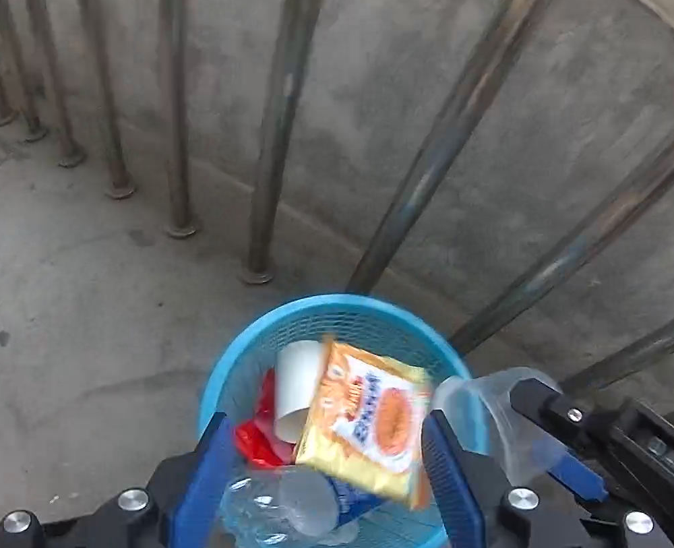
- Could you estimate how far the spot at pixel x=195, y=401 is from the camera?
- approx. 50.2 cm
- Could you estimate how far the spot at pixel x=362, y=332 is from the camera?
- approx. 40.3 cm
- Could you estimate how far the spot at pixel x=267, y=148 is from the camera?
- approx. 41.0 cm
